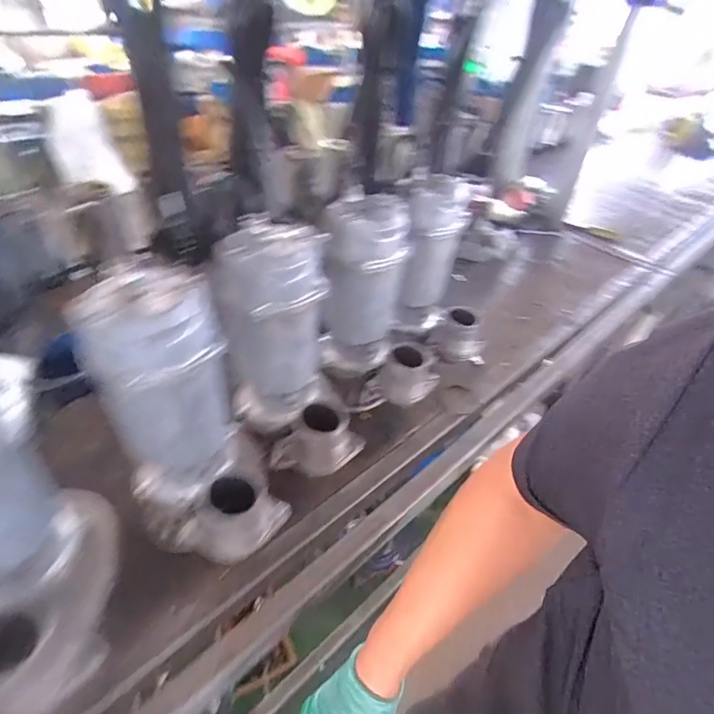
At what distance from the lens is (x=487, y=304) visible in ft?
4.169

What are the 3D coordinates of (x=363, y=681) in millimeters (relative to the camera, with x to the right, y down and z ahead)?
(6, 303, 398)

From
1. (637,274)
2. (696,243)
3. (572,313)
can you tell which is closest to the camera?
(572,313)

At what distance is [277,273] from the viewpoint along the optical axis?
0.539 m

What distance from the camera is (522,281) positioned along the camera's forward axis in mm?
1370

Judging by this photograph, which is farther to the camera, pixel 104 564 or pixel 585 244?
pixel 585 244

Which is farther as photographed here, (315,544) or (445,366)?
(445,366)

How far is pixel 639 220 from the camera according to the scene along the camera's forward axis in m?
1.698

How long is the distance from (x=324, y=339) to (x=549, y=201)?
1.331m

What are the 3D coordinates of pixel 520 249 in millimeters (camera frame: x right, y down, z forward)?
(552, -364, 1445)

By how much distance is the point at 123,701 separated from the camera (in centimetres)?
49.8

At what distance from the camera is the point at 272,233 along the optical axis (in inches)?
22.65

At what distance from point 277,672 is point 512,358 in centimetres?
103.7

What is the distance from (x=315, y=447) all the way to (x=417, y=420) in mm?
283

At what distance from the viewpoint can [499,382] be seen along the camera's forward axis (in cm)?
97.6

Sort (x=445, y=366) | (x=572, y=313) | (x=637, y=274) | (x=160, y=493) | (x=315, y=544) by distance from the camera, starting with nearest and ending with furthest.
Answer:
(x=160, y=493) → (x=315, y=544) → (x=445, y=366) → (x=572, y=313) → (x=637, y=274)

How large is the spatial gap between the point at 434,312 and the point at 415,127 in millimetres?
468

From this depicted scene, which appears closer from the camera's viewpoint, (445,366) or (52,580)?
(52,580)

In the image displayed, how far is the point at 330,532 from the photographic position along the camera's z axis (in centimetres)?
71.3

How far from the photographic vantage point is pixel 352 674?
1.332 feet

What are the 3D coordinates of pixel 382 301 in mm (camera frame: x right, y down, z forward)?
(45, -96, 735)

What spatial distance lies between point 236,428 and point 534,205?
4.866ft

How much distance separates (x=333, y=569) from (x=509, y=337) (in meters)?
0.697
